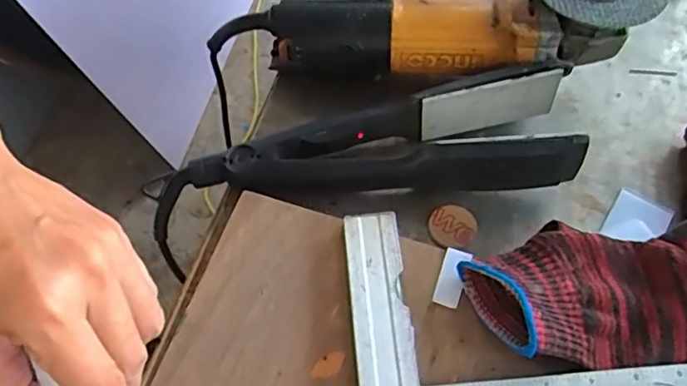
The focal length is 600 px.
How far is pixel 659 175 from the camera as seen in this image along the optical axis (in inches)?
17.91

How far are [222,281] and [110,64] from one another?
1077 millimetres

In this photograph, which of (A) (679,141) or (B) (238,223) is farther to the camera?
(A) (679,141)

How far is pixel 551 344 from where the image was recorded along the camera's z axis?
336 millimetres

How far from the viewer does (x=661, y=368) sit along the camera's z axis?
345 mm

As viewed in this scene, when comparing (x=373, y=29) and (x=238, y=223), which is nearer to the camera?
(x=238, y=223)

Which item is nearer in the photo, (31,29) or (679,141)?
(679,141)

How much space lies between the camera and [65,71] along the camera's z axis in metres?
1.061

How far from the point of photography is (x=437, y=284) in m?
0.382

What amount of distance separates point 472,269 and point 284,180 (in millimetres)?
143

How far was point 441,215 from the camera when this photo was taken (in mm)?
429

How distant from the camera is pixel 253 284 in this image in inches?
15.13

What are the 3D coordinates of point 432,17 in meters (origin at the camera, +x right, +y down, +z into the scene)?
(0.068, -0.133, 0.458)

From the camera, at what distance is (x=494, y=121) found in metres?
0.452

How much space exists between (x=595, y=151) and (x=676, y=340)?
0.538 feet

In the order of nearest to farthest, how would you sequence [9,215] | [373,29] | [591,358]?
1. [9,215]
2. [591,358]
3. [373,29]

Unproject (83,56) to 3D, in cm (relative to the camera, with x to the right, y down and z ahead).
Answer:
(-55.3, -28.9, 128.6)

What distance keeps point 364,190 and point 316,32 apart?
5.07 inches

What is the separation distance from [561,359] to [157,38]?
1259 millimetres

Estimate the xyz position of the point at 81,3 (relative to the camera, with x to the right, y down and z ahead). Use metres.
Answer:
(-0.563, -0.407, 1.300)

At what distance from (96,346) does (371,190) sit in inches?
8.89

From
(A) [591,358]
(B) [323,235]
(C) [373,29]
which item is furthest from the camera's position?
(C) [373,29]

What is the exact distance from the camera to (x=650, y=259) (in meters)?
0.378
